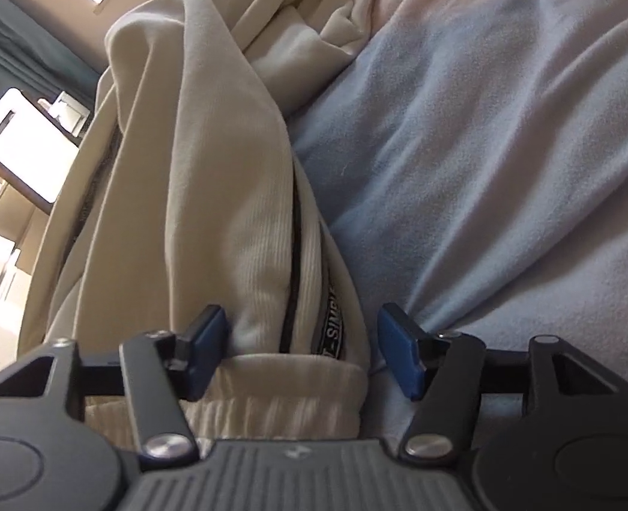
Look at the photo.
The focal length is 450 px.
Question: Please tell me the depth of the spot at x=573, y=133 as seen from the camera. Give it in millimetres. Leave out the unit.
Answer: 136

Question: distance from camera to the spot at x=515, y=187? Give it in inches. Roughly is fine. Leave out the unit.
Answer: 6

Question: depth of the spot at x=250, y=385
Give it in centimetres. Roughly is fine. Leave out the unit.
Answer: 12

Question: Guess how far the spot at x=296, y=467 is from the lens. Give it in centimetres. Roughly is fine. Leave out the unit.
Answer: 6

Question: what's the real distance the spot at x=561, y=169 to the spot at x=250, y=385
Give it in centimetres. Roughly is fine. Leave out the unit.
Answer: 12

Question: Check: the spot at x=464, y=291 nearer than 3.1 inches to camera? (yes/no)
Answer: No.

